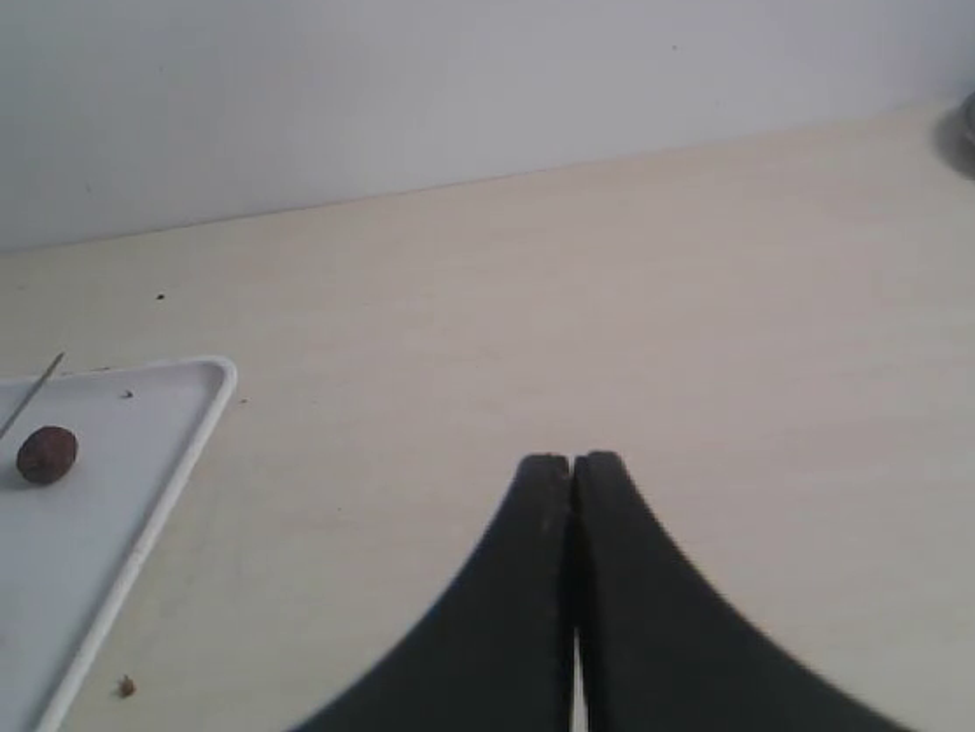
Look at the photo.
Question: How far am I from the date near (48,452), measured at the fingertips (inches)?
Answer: Around 15.6 inches.

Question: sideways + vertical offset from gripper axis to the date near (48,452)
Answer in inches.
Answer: Left 9.7 inches, down 6.1 inches.

